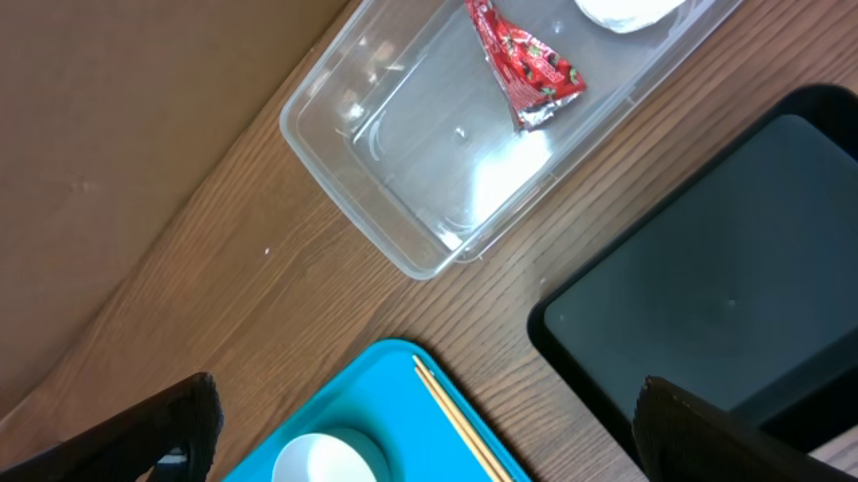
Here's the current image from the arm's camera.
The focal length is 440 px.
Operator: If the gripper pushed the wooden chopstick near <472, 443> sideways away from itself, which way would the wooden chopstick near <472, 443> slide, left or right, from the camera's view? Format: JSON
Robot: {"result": "right"}
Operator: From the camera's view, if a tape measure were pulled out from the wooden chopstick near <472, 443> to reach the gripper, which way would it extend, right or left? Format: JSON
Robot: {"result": "left"}
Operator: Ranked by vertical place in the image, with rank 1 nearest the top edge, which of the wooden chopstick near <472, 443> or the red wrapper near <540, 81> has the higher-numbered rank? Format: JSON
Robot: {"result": "the wooden chopstick"}
